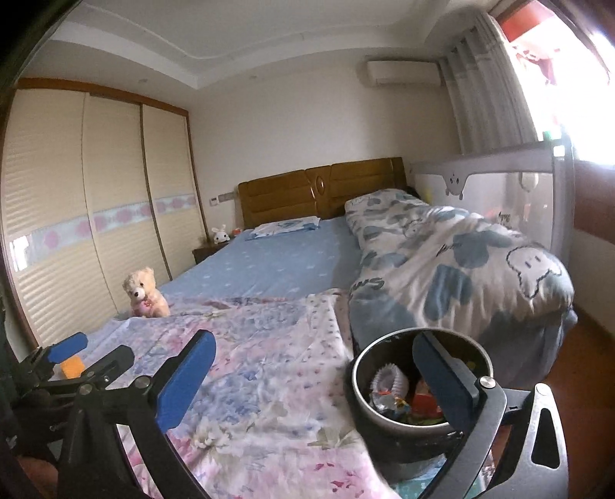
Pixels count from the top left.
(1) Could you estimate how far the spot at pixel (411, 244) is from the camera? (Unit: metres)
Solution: 0.772 metres from the camera.
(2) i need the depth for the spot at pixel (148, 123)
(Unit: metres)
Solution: Approximately 1.635 metres.
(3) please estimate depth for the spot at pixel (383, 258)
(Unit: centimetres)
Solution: About 68.2 centimetres.
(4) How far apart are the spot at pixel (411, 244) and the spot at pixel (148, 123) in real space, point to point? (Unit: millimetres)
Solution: Approximately 2549 millimetres.
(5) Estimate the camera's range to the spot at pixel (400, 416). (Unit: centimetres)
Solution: I'd say 26.8 centimetres.
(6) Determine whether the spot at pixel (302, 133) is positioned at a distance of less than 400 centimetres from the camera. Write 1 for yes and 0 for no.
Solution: 1
